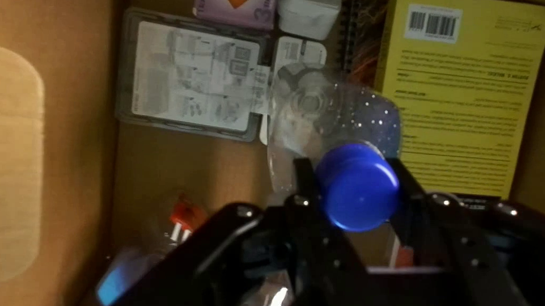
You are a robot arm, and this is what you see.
the spot at pixel column 2, row 285 camera range ... 20.5 centimetres
distance from camera to the spot at pixel column 344, row 289 ... 8.0 centimetres
the spot at pixel column 423, row 96 z-depth ... 33.9 centimetres
distance from camera to the spot at pixel column 345, row 272 ... 8.7 centimetres
